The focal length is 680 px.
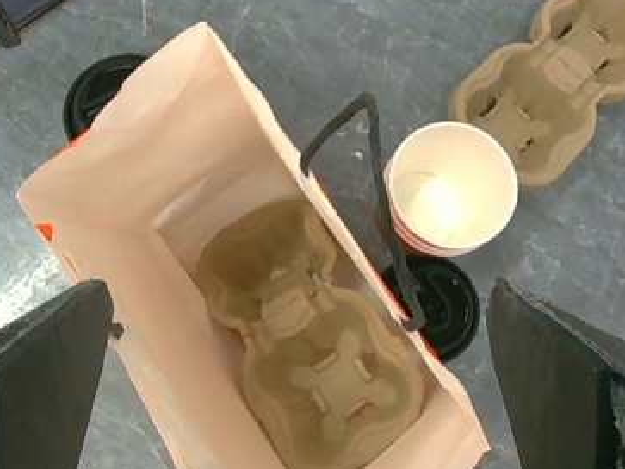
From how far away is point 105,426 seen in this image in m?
0.512

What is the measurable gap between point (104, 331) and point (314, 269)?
0.364 metres

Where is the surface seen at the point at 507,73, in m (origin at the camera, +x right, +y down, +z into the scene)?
(0.160, -0.133, 0.550)

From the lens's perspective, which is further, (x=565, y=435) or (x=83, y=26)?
(x=83, y=26)

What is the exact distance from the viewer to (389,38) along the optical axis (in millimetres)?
593

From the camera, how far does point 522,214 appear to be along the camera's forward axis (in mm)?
578

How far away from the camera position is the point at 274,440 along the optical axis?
0.421 metres

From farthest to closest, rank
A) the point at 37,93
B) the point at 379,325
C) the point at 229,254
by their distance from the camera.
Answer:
the point at 37,93 > the point at 229,254 > the point at 379,325

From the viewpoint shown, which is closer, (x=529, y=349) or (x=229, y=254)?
(x=529, y=349)

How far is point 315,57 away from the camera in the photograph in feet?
1.911

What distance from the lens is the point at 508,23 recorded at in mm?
609

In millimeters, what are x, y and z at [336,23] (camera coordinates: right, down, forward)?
(21, -187, 590)

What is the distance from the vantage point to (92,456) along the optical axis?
1.664ft

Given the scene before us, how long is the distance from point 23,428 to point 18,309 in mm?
453

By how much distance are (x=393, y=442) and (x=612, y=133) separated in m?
0.364

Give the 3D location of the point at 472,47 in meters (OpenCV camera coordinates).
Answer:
(0.144, -0.169, 0.600)

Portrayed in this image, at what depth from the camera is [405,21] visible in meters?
0.598

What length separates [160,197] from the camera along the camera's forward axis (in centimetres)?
44.3

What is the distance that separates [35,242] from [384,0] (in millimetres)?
364

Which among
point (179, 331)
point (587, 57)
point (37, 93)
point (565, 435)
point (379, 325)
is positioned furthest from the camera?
point (587, 57)

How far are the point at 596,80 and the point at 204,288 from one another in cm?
37.6

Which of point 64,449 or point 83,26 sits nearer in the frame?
point 64,449

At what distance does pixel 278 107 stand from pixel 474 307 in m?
0.232
